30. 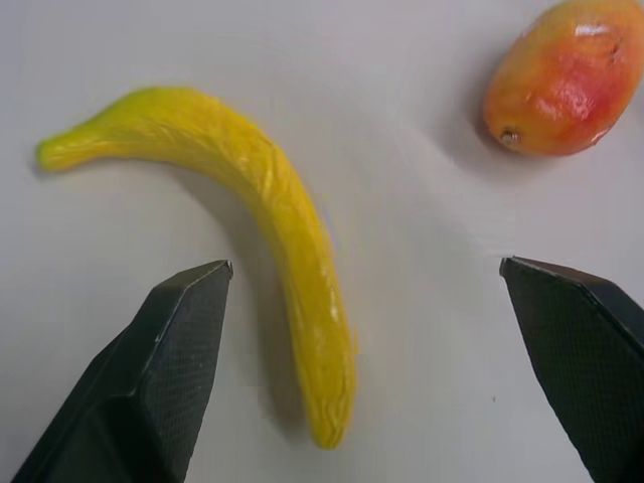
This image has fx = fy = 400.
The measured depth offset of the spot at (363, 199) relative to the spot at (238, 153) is 0.028 metres.
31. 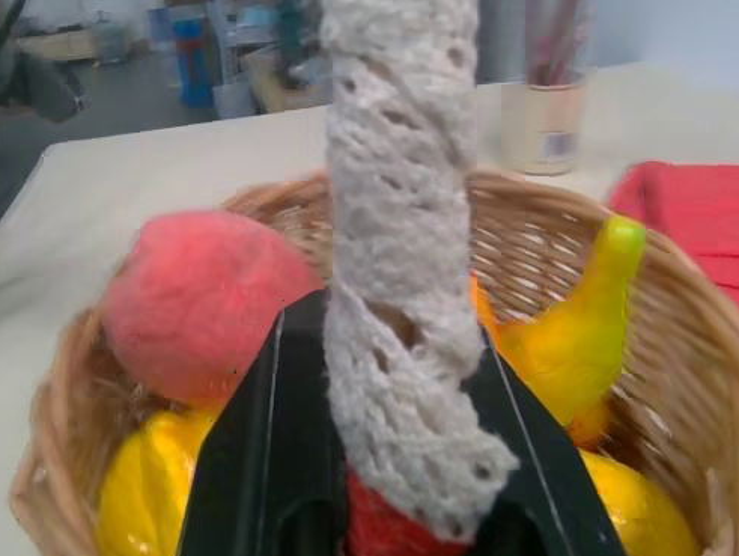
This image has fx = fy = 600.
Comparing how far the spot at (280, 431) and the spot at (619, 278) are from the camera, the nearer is the spot at (280, 431).
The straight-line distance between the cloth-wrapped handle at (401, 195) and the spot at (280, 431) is 0.028 metres.
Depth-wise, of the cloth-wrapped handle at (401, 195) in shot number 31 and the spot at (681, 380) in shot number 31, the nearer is the cloth-wrapped handle at (401, 195) in shot number 31.
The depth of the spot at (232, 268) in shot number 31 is 0.181 metres.
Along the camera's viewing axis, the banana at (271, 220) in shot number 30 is 0.151 metres out.
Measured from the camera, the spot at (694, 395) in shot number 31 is 0.190 metres away.
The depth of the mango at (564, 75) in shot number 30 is 0.163 metres.
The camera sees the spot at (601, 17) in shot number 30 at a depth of 0.170 metres.
